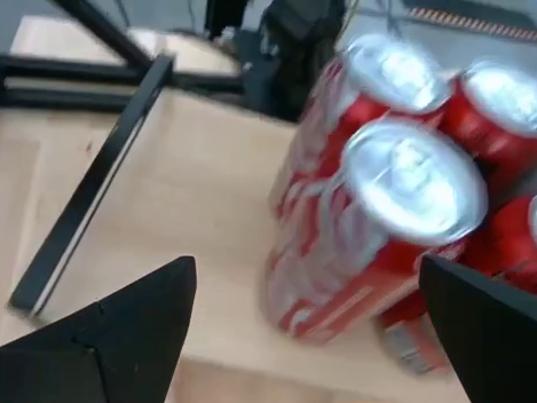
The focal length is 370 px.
Which way should a wrist camera swing, left or right, to re-center its view from the thin dark bar at [42, 267] to the red Coca-Cola can at [396, 208]?
Answer:
right
Suppose the red Coca-Cola can at [396, 208] stays put and the thin dark bar at [42, 267] gets nudged away from it. Seen from the camera, does the thin dark bar at [42, 267] slide left or right?
Answer:
left
